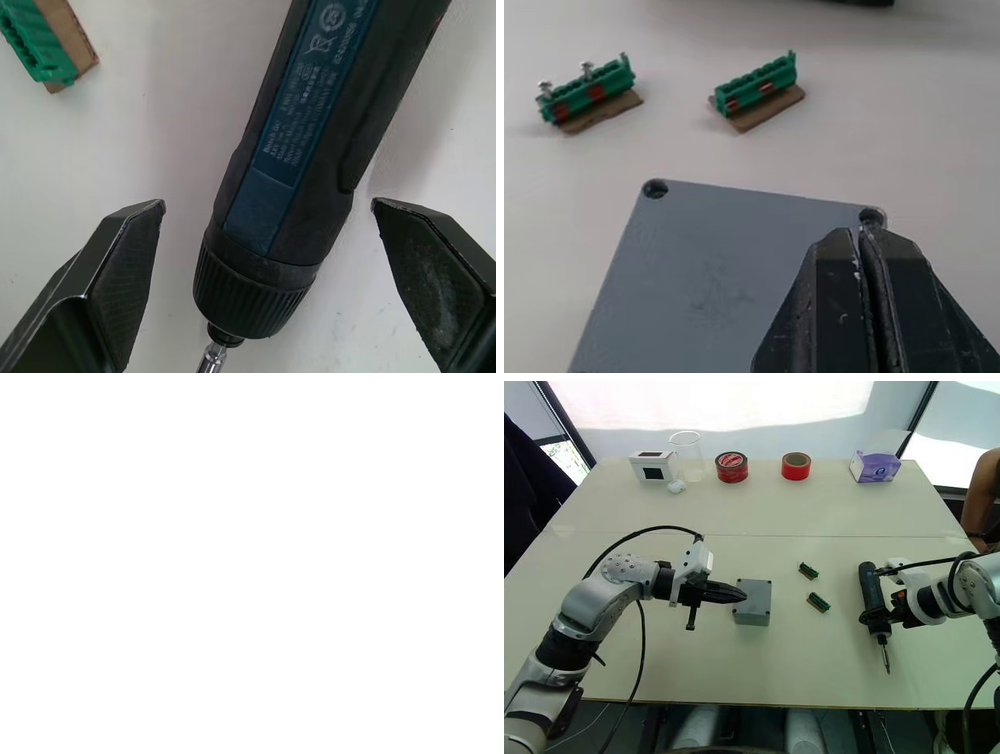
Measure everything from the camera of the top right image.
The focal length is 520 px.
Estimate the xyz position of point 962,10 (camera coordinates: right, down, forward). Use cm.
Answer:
(12.5, -10.4, 30.0)

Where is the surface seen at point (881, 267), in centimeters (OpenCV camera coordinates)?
(1.9, 1.2, 7.4)

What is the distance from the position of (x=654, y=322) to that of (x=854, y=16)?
0.229 m

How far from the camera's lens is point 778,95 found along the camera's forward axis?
0.846ft

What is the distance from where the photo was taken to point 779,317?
0.080 metres

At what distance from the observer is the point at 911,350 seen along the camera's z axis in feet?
0.196

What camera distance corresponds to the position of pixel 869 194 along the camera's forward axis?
221mm

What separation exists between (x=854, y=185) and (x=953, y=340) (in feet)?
0.540

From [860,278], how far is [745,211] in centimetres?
8.1

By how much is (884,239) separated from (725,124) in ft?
0.582

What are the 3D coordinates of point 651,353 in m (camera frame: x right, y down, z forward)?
(-0.024, 0.040, 0.125)

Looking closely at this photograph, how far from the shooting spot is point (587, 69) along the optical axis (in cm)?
24.8

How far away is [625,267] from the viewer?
0.463ft

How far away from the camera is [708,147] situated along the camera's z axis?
244mm

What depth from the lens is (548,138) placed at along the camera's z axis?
9.81 inches

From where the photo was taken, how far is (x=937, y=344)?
0.061 meters

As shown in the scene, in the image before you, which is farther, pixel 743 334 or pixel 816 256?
pixel 743 334

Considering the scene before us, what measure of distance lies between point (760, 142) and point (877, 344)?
0.606ft
